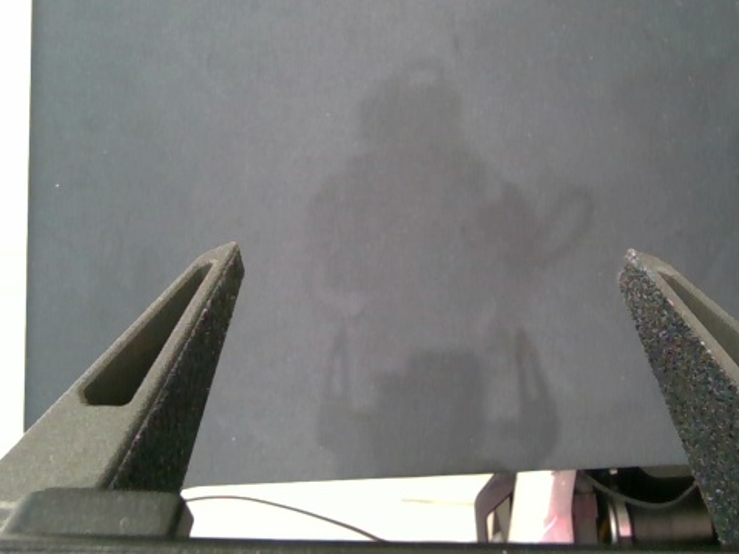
(1) Say the depth of the spot at x=54, y=116. [mm] Format: JSON
Solution: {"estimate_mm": 330}
(2) Report the depth value at the spot at x=482, y=65. [mm] Format: JSON
Solution: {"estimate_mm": 298}
(3) distance from camera to the spot at x=547, y=111? [mm] Format: JSON
Solution: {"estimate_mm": 290}
(4) Which one is deeper in the image, the spot at x=713, y=254 or the spot at x=153, y=219? Format: JSON
Solution: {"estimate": "spot at x=153, y=219"}
(5) 150 millimeters: is the spot at x=279, y=148 farther than that from the camera? Format: JSON
Solution: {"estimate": true}
(6) Could you tell me how far apart the spot at x=461, y=225 and the spot at x=482, y=65 really are? [mm] Format: JSON
Solution: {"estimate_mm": 99}
(7) Tell me the distance from the viewpoint to the spot at x=461, y=225. [mm] Format: JSON
Solution: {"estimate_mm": 289}
(8) Checking: how far is the spot at x=279, y=148 from the spot at x=153, y=219? [mm] Format: JSON
Solution: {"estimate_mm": 90}
